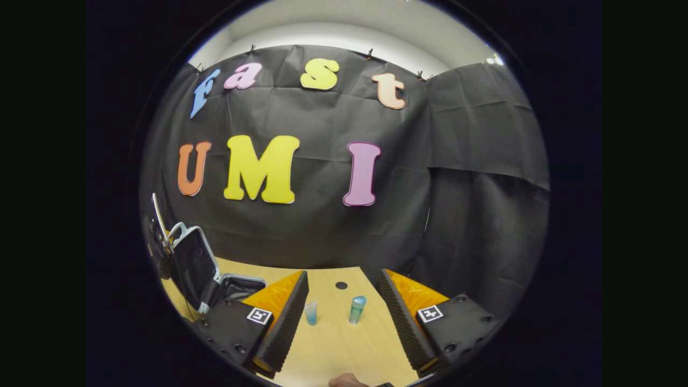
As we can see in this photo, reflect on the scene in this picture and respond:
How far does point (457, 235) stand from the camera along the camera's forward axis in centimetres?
74.7

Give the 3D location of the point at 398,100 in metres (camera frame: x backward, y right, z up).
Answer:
(-0.754, 0.312, 0.671)

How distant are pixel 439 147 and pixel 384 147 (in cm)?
34.4

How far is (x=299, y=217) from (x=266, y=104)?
62.1cm

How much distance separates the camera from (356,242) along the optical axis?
86.1cm

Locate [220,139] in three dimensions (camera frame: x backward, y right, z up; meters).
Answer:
(-0.609, -0.551, 0.365)

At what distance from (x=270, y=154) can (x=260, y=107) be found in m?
0.279

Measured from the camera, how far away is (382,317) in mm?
519

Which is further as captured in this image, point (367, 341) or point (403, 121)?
point (403, 121)

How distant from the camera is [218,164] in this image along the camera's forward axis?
2.072 ft

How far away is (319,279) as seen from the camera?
0.744 metres

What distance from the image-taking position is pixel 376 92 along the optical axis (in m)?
0.720

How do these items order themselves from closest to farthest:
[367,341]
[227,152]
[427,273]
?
[367,341], [227,152], [427,273]

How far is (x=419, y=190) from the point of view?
0.893m

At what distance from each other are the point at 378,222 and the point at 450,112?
82.0 centimetres

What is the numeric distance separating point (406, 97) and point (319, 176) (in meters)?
0.730

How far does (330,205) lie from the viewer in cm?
77.8

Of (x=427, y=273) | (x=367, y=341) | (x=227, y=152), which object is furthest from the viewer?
(x=427, y=273)

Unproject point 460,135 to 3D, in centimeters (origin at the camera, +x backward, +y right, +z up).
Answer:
(-68.2, 61.7, 43.6)

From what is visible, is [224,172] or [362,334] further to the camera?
[224,172]

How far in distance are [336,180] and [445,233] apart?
2.106 ft

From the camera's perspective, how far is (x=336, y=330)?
0.453 m
